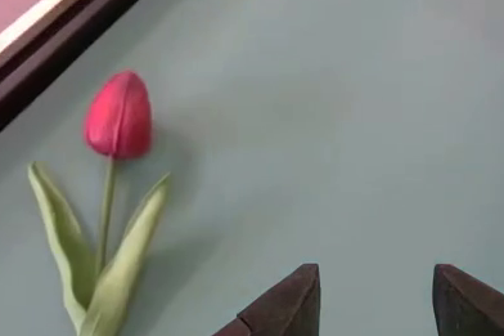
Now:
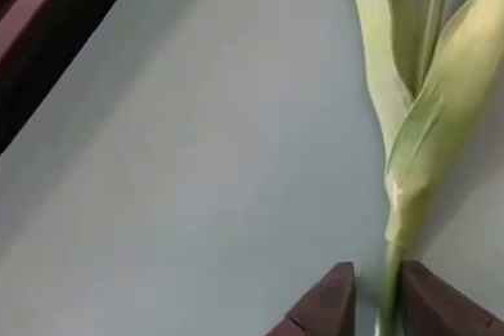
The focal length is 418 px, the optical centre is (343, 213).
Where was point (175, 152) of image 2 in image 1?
out of view
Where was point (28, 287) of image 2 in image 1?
out of view
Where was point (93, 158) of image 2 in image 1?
out of view
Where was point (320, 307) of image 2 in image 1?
on the gripper
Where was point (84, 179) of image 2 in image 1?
out of view
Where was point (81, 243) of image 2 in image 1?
out of view
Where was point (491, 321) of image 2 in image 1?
on the gripper
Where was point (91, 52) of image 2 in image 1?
out of view
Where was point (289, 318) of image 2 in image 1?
on the gripper
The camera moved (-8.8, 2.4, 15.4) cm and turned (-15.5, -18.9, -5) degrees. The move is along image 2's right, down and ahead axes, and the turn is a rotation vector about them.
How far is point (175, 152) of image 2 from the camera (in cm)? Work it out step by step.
Same point in image 1: out of view, so can't triangulate
Depth ≈ 9.4 cm
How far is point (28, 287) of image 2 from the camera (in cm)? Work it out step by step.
Same point in image 1: out of view, so can't triangulate
Depth ≈ 9.9 cm
